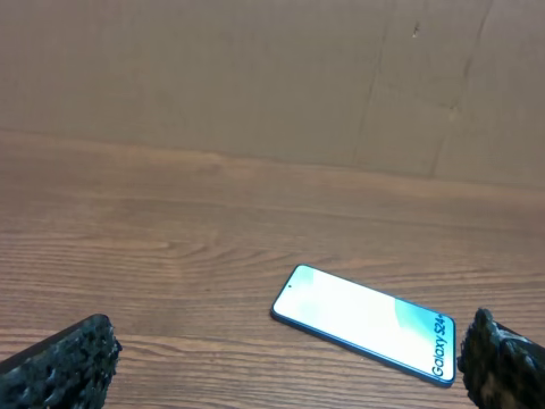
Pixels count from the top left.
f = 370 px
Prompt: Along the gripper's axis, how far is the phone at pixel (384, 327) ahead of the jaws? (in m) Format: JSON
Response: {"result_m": 0.17}

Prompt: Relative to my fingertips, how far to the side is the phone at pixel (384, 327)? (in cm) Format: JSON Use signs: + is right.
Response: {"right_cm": 8}

